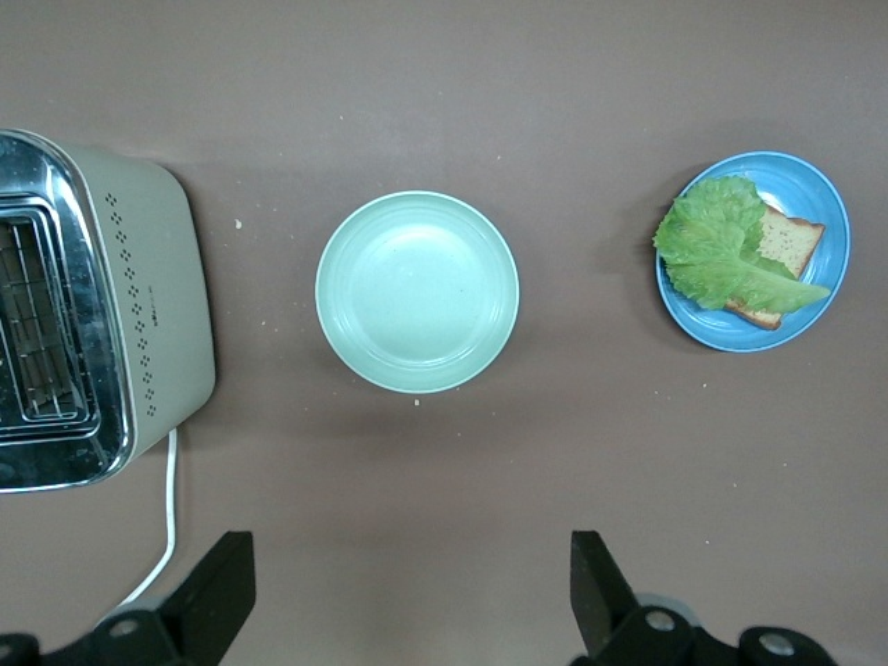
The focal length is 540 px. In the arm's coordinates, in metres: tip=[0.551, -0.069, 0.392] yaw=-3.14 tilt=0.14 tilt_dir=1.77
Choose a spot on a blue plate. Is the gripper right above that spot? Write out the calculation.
Blue plate: pixel (418, 276)
Going straight down, the gripper lands at: (427, 311)
Error right in the image ≈ -0.008 m
Error up in the image ≈ 0.036 m
Image right, in the arm's axes = (cos(yaw), sin(yaw)) = (cos(-3.14), sin(-3.14)) = (-1.000, -0.002)
Image up, in the arm's axes = (-sin(yaw), cos(yaw)) = (0.002, -1.000)
Move = error right · image right + error up · image up = -0.008 · (-1.000, -0.002) + 0.036 · (0.002, -1.000) = (0.008, -0.036) m
Goal = tip + move = (0.551, -0.069) + (0.008, -0.036) = (0.559, -0.105) m
Length of the move = √(0.008² + (-0.036)²) = 0.037 m
Lined up (within 0.02 m)? 0.037 ≥ 0.02, so no
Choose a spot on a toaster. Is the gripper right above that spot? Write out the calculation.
Toaster: pixel (106, 357)
Going straight down, the gripper lands at: (427, 311)
Error right in the image ≈ -0.221 m
Error up in the image ≈ 0.005 m (as if seen from straight overhead; perspective puts the point's pixel below the landing spot)
Image right, in the arm's axes = (cos(yaw), sin(yaw)) = (cos(-3.14), sin(-3.14)) = (-1.000, -0.002)
Image up, in the arm's axes = (-sin(yaw), cos(yaw)) = (0.002, -1.000)
Move = error right · image right + error up · image up = -0.221 · (-1.000, -0.002) + 0.005 · (0.002, -1.000) = (0.221, -0.005) m
Goal = tip + move = (0.551, -0.069) + (0.221, -0.005) = (0.772, -0.074) m
Length of the move = √(0.221² + (-0.005)²) = 0.221 m
Lined up (within 0.02 m)? 0.221 ≥ 0.02, so no
